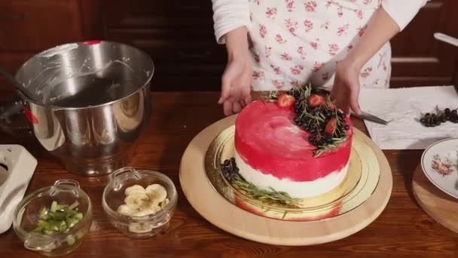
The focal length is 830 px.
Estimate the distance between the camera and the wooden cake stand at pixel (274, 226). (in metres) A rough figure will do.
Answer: 1.3 m.
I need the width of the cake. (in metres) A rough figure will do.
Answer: 0.2 m.
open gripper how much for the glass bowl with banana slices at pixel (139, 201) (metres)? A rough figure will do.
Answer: 0.1 m.
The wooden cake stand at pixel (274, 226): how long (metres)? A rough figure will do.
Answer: 0.3 m.
